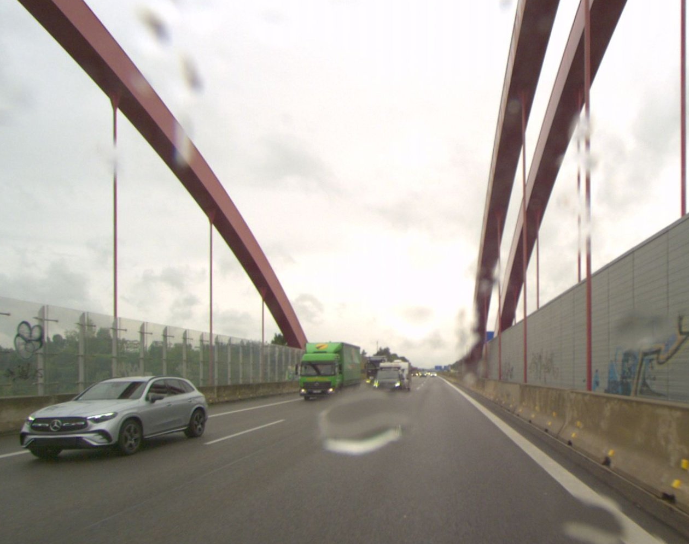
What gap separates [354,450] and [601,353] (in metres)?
9.12

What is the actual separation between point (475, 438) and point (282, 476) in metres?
5.11

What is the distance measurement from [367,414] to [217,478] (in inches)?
446

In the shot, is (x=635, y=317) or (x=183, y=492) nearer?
(x=183, y=492)

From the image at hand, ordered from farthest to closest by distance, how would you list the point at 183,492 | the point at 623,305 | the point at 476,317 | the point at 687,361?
the point at 476,317 > the point at 623,305 > the point at 687,361 > the point at 183,492

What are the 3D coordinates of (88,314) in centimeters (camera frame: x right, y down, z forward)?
(-970, 190, 2171)

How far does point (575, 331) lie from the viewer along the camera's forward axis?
1758cm

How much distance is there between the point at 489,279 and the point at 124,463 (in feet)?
115

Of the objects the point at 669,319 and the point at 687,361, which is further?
the point at 669,319

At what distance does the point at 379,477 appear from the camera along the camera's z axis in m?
7.54

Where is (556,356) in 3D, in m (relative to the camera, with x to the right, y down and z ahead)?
(9.42, 3.60, 20.49)

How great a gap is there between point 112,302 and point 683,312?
24.1 m

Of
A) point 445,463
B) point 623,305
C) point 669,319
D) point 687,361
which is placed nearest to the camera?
point 445,463

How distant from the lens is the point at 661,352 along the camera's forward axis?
1022 cm

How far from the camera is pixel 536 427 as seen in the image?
11.0 meters

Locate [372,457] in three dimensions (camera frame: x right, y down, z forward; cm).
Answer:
(55, 359, 930)

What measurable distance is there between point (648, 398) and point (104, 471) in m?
11.8

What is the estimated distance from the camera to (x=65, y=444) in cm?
1017

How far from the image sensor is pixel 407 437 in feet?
39.5

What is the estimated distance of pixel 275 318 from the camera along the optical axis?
166 feet

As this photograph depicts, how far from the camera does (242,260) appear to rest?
42.6 metres

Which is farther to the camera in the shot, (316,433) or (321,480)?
(316,433)

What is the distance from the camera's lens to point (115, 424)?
1056 centimetres
